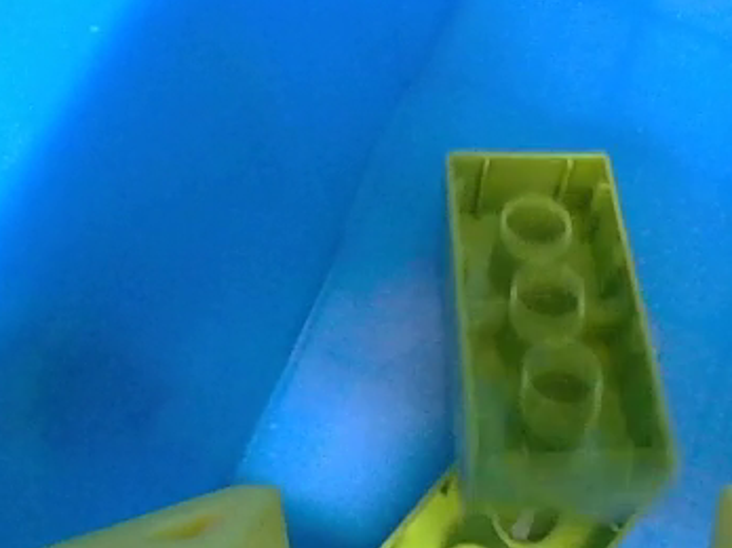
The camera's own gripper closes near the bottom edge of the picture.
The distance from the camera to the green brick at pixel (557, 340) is 0.13 meters.
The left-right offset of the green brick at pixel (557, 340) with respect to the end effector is 0.01 meters right.
